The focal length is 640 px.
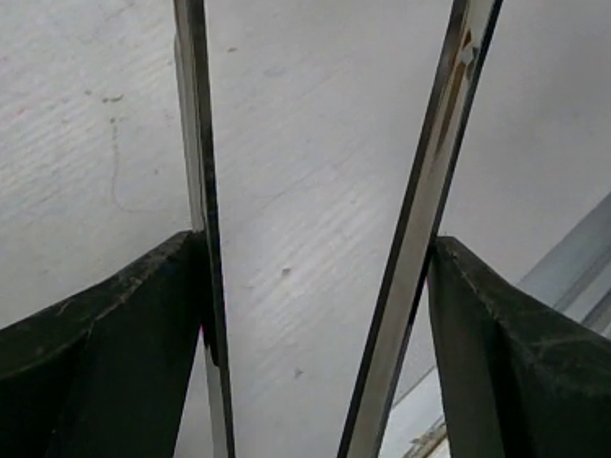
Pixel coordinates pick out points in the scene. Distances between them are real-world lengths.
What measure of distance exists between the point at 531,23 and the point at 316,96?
112mm

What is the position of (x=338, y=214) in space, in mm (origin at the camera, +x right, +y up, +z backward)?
(13, 6, -248)

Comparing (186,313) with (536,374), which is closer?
(536,374)

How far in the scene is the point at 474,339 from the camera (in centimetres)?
9.8

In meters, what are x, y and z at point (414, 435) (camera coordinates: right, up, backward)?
(0.044, -0.083, -0.262)

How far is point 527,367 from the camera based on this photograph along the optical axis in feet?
0.241

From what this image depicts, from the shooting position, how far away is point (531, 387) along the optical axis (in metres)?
0.070

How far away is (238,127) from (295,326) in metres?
0.077

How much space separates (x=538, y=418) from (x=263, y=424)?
18.2 centimetres

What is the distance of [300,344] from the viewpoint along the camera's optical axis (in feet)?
0.797

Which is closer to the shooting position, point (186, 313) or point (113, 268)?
point (186, 313)

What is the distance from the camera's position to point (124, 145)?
224mm

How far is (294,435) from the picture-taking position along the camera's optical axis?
0.242m

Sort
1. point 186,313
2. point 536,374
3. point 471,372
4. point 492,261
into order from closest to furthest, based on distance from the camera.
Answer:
point 536,374, point 471,372, point 186,313, point 492,261

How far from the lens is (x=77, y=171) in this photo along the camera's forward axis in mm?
219

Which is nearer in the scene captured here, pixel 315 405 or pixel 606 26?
pixel 315 405

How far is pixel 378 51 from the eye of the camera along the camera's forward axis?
25.5 cm

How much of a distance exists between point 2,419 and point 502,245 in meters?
0.236

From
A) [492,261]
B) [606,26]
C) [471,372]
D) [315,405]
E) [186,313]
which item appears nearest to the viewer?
[471,372]

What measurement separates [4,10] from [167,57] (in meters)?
0.055

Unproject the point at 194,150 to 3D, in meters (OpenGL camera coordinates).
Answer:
(-0.040, 0.028, -0.231)

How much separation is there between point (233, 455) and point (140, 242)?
0.082 metres

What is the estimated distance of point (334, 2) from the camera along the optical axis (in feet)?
0.817
